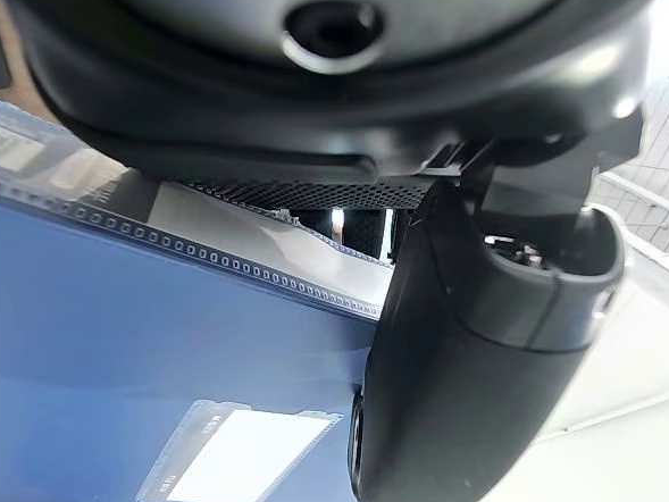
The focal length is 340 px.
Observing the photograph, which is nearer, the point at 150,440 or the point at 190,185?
the point at 190,185

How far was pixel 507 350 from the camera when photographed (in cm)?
5.6

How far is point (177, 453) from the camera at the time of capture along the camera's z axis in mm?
126

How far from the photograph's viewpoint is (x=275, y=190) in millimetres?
91

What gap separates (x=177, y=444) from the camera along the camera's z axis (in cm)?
12.4

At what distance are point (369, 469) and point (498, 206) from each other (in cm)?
7.2

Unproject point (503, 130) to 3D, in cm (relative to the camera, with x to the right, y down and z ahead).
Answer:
(2.6, -1.9, 5.4)

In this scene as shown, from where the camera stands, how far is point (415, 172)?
0.068 meters

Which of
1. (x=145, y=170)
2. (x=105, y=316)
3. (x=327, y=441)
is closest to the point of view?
(x=145, y=170)

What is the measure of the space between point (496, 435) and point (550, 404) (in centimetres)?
1.2

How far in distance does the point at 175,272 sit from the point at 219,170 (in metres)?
0.031

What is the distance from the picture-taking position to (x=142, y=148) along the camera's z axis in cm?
6.3

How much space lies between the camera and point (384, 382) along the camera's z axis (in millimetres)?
79

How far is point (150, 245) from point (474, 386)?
7.5 centimetres

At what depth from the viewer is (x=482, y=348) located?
5.7 centimetres

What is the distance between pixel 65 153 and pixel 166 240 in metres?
0.031

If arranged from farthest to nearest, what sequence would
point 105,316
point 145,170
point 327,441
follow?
point 327,441
point 105,316
point 145,170

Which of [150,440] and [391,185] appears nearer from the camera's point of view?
[391,185]

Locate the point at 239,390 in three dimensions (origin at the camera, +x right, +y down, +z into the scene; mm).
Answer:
(-31, 45, 110)

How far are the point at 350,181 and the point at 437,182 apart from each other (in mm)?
17

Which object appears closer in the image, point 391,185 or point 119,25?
point 119,25

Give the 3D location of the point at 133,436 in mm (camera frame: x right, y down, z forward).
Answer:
(-71, 65, 120)

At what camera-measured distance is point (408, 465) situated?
0.076 m
